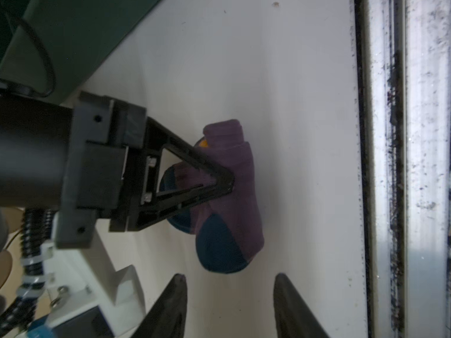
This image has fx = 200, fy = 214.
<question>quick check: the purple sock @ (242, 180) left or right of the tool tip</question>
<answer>Right.</answer>
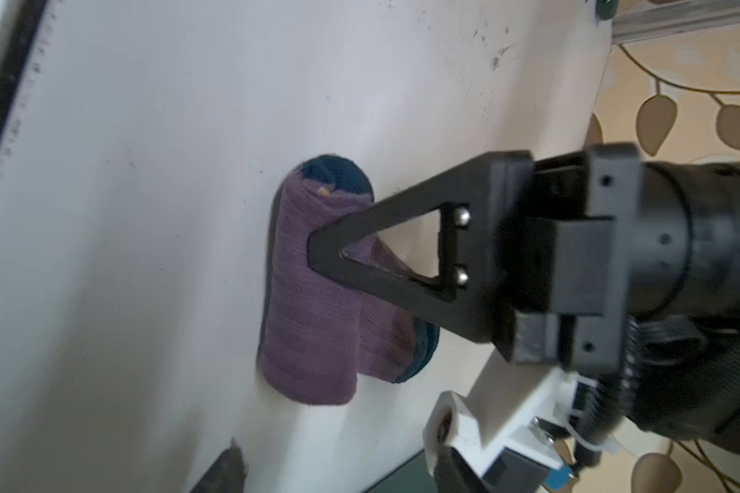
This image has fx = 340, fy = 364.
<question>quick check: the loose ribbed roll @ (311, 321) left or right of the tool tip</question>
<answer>Left.</answer>
